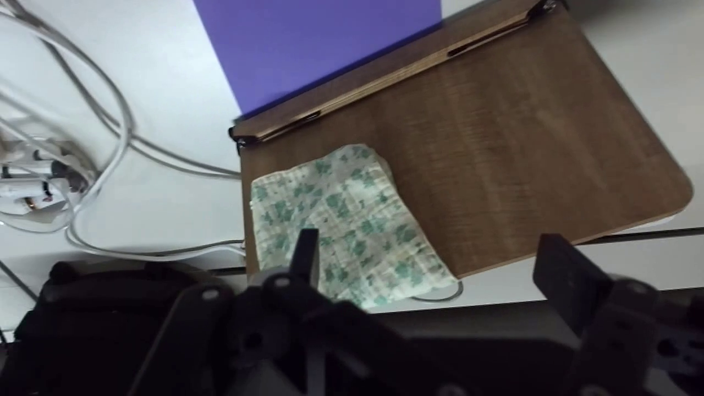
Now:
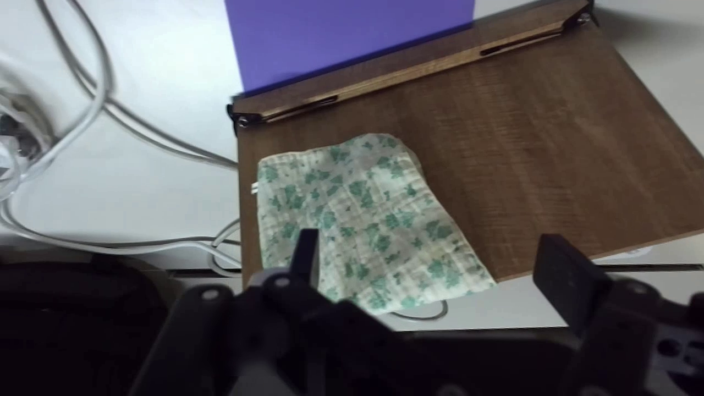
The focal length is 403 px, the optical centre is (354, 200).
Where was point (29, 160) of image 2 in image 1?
[81, 193]
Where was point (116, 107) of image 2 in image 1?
[139, 141]
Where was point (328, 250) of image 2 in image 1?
hidden
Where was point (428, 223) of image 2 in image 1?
[397, 227]
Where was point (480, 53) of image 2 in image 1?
[448, 54]
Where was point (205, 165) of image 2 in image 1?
[221, 180]
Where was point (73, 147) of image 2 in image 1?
[113, 178]
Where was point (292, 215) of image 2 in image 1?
[283, 227]
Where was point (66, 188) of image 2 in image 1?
[114, 211]
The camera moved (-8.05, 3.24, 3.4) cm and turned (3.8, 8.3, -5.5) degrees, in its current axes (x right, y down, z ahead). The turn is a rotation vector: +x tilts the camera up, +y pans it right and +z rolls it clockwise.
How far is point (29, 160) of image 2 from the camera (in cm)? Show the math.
Same point in image 1: (81, 193)
Lens distortion: small
Corrected for the turn = (81, 193) rotated by (-3.8, -8.3, 5.5) degrees = (-13, 188)
Disparity in x = -13 − 29 = -42 px
Pixels from centre = -13 − 354 = -367 px
Depth = (focal length × move right − pixels from centre × move ahead) ÷ disparity = (403 × (-8.05) − (-367) × 3.4) ÷ (-42) = (-3244.15 − (-1247.8)) ÷ (-42) = -1996.35 ÷ (-42) = 47.5 cm
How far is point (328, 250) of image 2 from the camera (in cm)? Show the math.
Same point in image 1: hidden, so can't triangulate
Depth ≈ 33.4 cm
